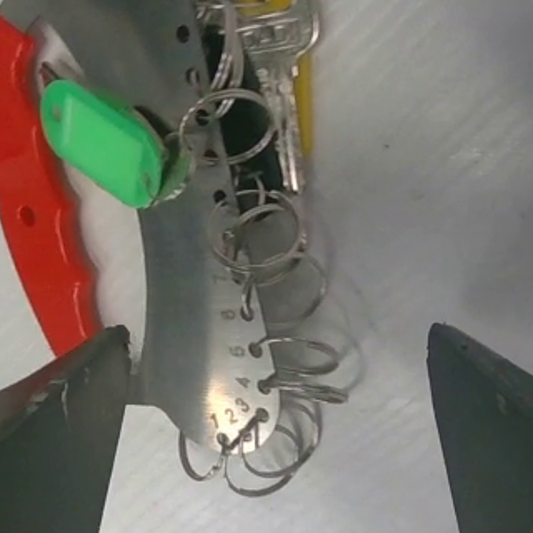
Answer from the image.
If the camera swivels sideways, in which direction, left or right, is the curved metal plate seen at (x=184, y=259) lost before it is ever centred? right
Is the gripper's right side, from the camera's view, the side facing the green tag seen at (x=102, y=142)? no
If the green tag seen at (x=102, y=142) were slid sideways to the nearer side edge of the photo, which edge would it reach, right or left? left
